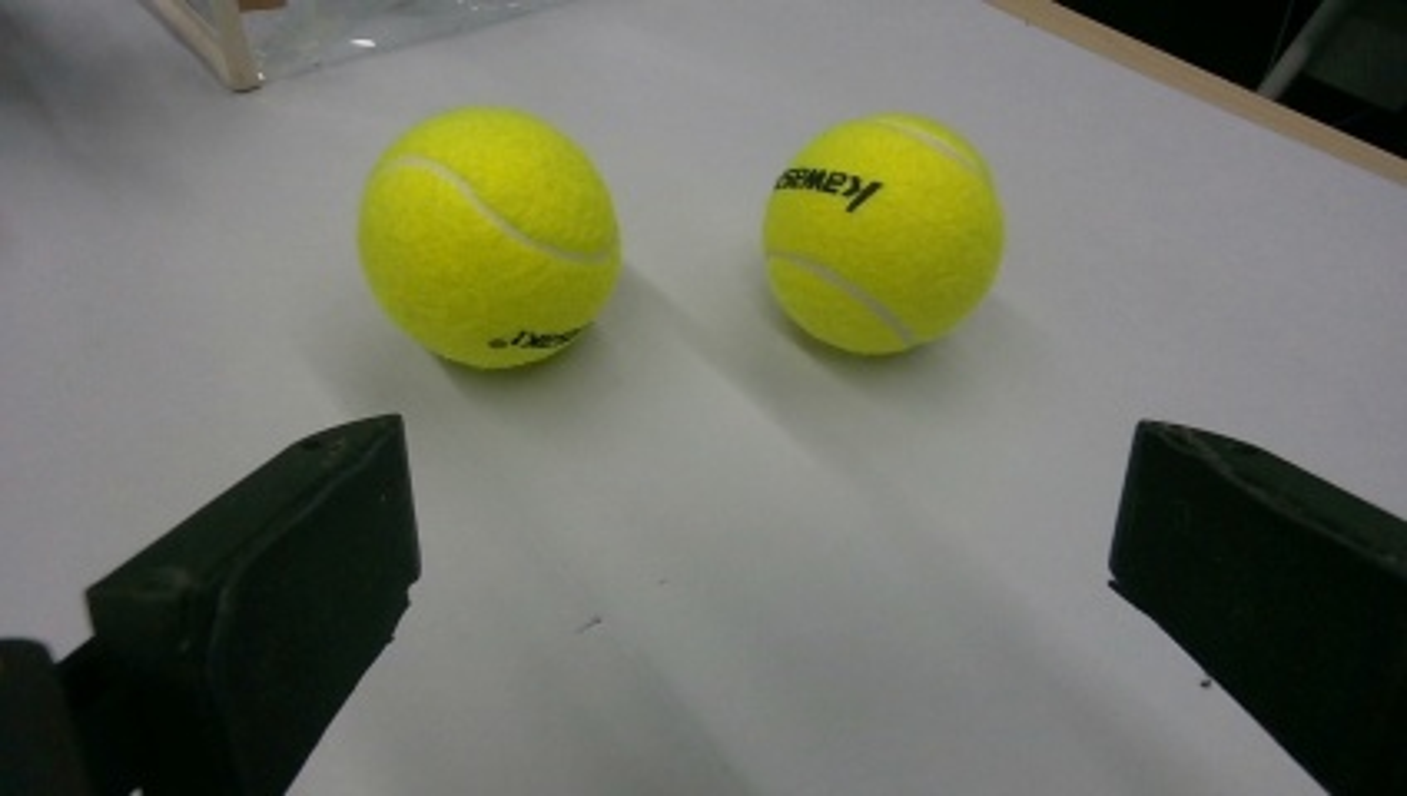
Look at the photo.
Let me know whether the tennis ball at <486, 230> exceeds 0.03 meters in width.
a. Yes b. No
a.
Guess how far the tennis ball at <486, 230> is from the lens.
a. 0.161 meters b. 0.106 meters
a.
